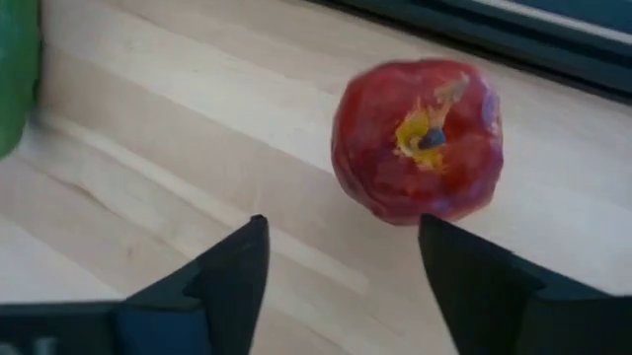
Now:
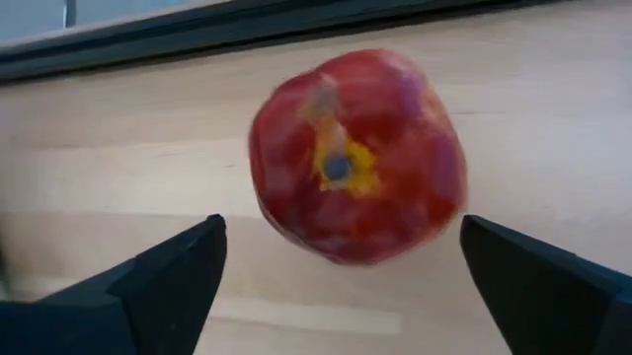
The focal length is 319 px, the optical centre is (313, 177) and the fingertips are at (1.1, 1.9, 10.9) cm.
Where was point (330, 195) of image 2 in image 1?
[399, 159]
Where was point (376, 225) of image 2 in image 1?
[429, 194]
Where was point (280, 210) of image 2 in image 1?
[356, 156]
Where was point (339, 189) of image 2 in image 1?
[407, 157]
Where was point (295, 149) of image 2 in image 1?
[390, 114]
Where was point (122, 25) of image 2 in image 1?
out of view
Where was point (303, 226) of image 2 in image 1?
[369, 173]
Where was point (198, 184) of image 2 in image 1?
[254, 107]
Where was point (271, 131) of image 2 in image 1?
[377, 94]
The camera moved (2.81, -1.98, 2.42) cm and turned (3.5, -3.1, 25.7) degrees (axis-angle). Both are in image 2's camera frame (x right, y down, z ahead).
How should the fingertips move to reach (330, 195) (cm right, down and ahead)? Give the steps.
Match in image 1: (399, 159)
Lens distortion: small
Corrected for the turn = (399, 159) rotated by (-3.5, 3.1, -25.7) degrees = (404, 138)
Parallax in x = 404 - 330 = 74 px
Pixels from centre = 404 - 313 = 91 px
Depth = (focal length · move right - pixels from centre · move ahead) / parallax = (319 · 2.81 - 91 · 2.42) / 74 = (896.39 - 220.22) / 74 = 676.17 / 74 = 9.1 cm
Right of the camera = (x - centre x) · depth / focal length = (330 - 313) · 9.1 / 319 = 0.5 cm
Down from the camera = (y - centre y) · depth / focal length = (195 - 177) · 9.1 / 319 = 0.5 cm
From the fingertips = (right, down, depth) - fingertips = (0.5, 0.5, 9.1) - (1.1, 1.9, 10.9) = (-0.6, -1.4, -1.8) cm
Is that point where the fingertips would close? no
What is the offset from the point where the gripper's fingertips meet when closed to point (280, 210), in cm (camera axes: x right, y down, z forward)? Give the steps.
Match in image 1: (356, 156)
Lens distortion: small
Corrected for the turn = (356, 156) rotated by (-3.5, 3.1, -25.7) degrees = (364, 154)
Parallax in x = 364 - 280 = 84 px
Pixels from centre = 364 - 313 = 51 px
Depth = (focal length · move right - pixels from centre · move ahead) / parallax = (319 · 2.81 - 51 · 2.42) / 84 = (896.39 - 123.42) / 84 = 772.97 / 84 = 9.2 cm
Right of the camera = (x - centre x) · depth / focal length = (280 - 313) · 9.2 / 319 = -1.0 cm
Down from the camera = (y - centre y) · depth / focal length = (210 - 177) · 9.2 / 319 = 1.0 cm
From the fingertips = (right, down, depth) - fingertips = (-1.0, 1.0, 9.2) - (1.1, 1.9, 10.9) = (-2.1, -0.9, -1.7) cm
Is that point where the fingertips would close? maybe
